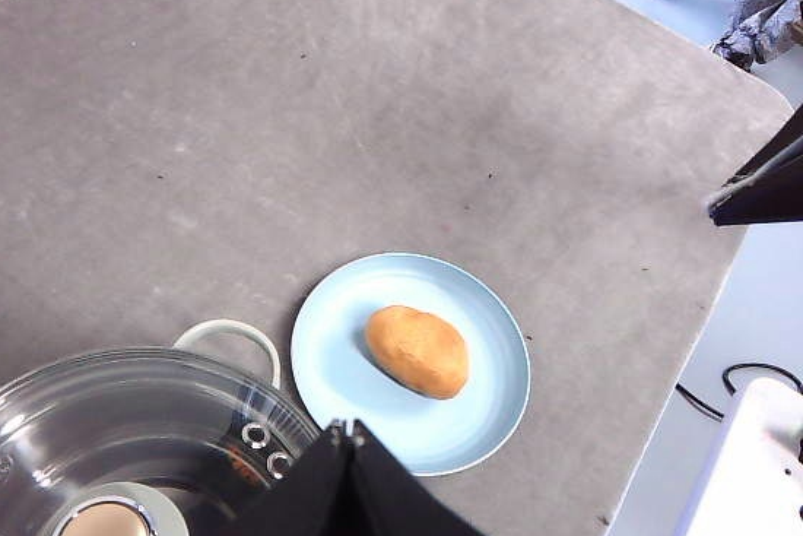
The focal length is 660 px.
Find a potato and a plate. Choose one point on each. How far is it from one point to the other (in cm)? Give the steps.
Potato: at (416, 351), depth ≈ 51.1 cm
Plate: at (337, 351), depth ≈ 56.1 cm
Gap in the image plane ≈ 6.2 cm
Depth gap = 56.1 − 51.1 = 5.0 cm
Total distance = √(gap in the image plane² + depth gap²) = √(6.2² + 5.0²) = 8.0 cm
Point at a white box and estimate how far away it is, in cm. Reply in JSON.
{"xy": [759, 510], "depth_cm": 60.0}
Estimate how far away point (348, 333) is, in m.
0.570
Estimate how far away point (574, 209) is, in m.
0.672
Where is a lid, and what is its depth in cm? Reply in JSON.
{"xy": [0, 469], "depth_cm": 37.0}
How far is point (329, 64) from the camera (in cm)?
73.4
